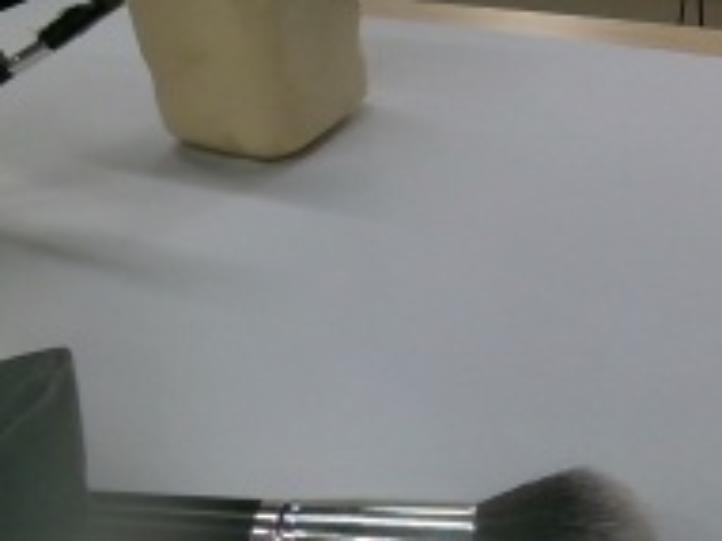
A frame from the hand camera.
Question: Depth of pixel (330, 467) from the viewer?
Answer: 0.217m

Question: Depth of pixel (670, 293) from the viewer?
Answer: 0.260m

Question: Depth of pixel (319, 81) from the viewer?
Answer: 0.367m

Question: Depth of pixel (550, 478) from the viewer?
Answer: 0.176m

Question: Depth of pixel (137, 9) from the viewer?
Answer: 0.358m

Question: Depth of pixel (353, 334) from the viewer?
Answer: 0.263m

